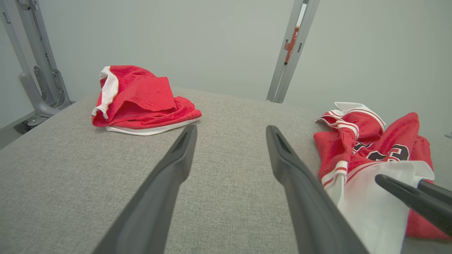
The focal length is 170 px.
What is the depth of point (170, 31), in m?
0.664
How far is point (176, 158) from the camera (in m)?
0.080
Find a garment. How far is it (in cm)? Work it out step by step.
Position in the image: (140, 108)
Opposite edges: (99, 95), (195, 109)
Size in pixels = sqrt((195 - 99)**2 + (109 - 95)**2) = 97 px
True size ~ 16.7 cm
Depth = focal length * true size / size in pixels = 170 * 16.7 / 97 = 29.3 cm
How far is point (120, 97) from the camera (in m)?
0.283
